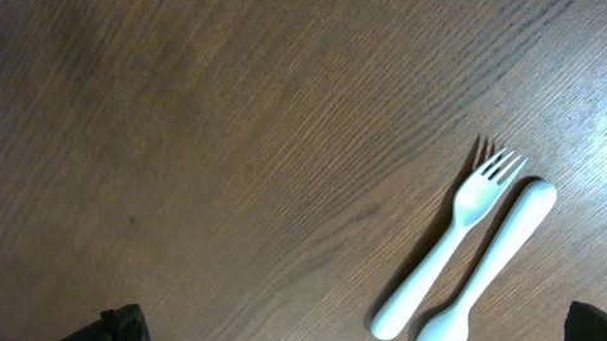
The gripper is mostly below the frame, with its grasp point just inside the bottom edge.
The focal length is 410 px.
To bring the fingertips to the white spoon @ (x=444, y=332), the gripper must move 69 millimeters right, 150 millimeters down and 148 millimeters forward.
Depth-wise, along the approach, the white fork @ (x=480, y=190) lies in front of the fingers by 157 millimeters.
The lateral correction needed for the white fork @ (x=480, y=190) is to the right.
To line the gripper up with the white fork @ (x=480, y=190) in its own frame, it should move 82 millimeters right and 42 millimeters down.
